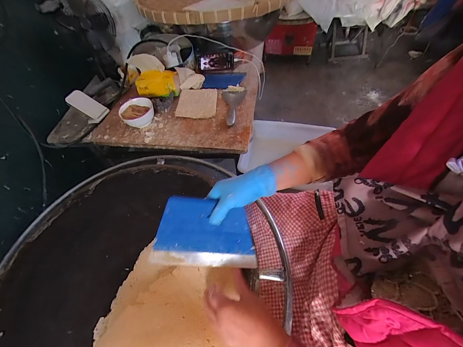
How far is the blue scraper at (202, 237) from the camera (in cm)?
39.5
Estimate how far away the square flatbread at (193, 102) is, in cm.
81.3
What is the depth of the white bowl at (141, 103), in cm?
76.9
